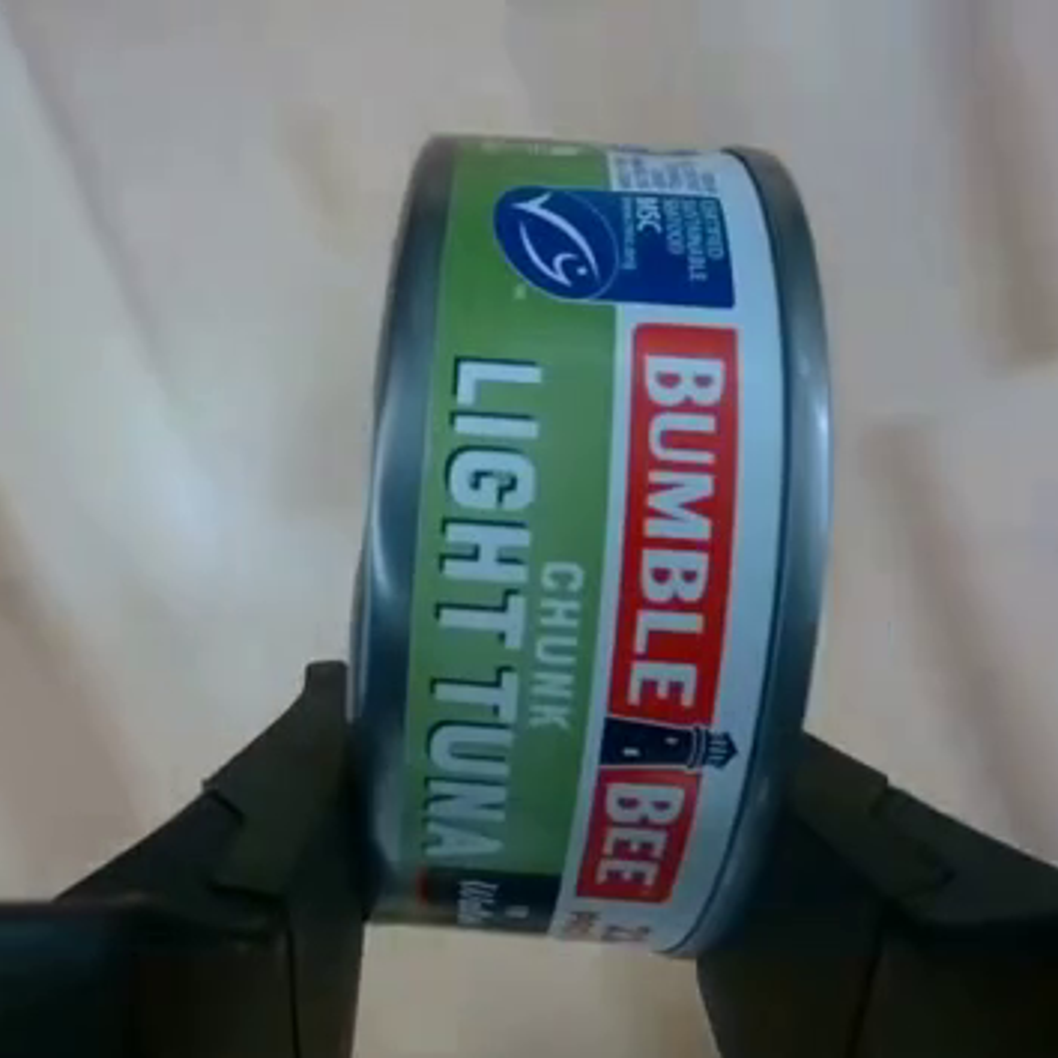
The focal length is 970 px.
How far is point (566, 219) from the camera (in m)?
0.073
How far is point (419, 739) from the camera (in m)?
0.070
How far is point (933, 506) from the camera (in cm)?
20.3
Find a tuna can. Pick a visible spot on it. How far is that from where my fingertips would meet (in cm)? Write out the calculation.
Where the fingertips would meet: at (507, 715), depth ≈ 11.0 cm
Tuna can: at (605, 539), depth ≈ 6.6 cm
Ahead = object depth - fingertip depth = 6.6 - 11.0 = -4.4 cm
Right of the fingertips ≈ 0.3 cm
Down from the fingertips ≈ -2.0 cm
Distance = √(ahead² + right² + down²) = √((-4.4)² + 0.3² + (-2.0)²) = 4.8 cm
